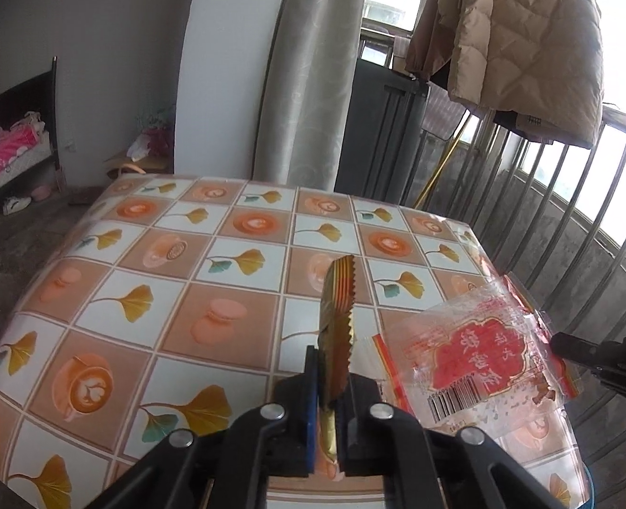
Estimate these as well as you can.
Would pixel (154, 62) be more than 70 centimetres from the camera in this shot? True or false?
true
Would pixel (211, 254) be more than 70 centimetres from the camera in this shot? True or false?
false
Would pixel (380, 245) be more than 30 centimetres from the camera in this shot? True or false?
true
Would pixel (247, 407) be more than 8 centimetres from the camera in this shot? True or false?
true
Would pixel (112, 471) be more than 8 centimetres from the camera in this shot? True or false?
true
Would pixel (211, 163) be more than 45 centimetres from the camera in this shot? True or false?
true
